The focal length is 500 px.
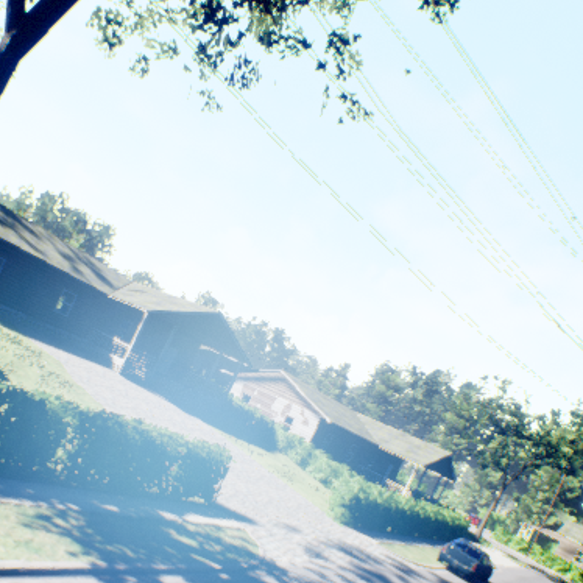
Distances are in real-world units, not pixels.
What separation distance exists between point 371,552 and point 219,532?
32.5 feet

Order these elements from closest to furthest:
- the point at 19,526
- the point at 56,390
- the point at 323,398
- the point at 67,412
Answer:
the point at 19,526, the point at 67,412, the point at 56,390, the point at 323,398

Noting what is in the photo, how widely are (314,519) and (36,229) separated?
2568cm

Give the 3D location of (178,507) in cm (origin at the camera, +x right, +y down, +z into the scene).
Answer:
(-318, 611, 1297)

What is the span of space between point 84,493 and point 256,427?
2933cm

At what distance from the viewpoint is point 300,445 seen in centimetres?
3578

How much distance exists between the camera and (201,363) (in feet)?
160

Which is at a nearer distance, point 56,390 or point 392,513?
point 56,390

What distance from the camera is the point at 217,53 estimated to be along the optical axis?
15.9m

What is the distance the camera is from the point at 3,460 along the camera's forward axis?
34.1ft

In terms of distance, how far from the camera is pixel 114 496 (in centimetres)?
1135

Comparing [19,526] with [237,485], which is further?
[237,485]

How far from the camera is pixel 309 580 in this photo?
40.8 feet

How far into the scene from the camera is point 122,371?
29.2 m

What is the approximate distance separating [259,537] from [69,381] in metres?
11.7

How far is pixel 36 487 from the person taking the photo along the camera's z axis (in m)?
9.59

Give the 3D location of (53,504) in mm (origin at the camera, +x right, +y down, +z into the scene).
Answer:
(-4875, 4373, 9157)

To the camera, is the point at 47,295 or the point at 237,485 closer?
the point at 237,485

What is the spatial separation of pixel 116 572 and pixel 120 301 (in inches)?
984

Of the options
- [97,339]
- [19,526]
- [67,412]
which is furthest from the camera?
[97,339]

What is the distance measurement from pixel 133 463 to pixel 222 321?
2263 centimetres

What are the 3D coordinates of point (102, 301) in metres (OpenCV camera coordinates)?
(-12.95, 0.86, 32.86)

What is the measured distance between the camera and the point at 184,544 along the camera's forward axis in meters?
10.4
